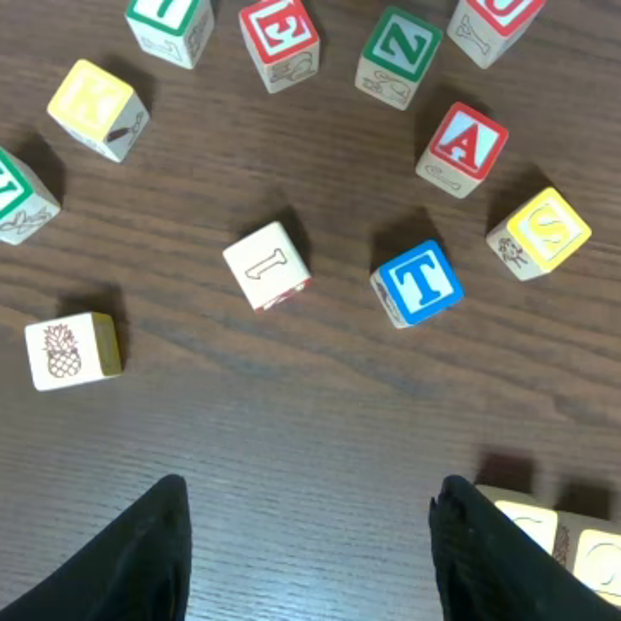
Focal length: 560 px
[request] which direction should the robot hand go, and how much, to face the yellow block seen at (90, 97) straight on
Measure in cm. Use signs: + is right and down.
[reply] (-9.9, -4.8)
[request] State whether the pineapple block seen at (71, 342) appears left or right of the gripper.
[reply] left
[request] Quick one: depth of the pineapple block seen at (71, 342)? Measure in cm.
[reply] 24.7
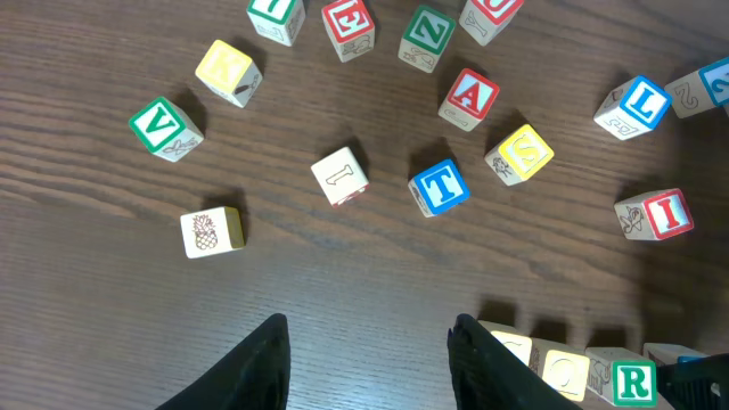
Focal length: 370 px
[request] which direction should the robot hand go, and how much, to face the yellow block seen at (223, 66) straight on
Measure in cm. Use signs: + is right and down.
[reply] (-9.9, -4.6)
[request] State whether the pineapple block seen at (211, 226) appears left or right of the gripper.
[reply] left
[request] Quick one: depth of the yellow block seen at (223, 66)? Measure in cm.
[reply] 25.7
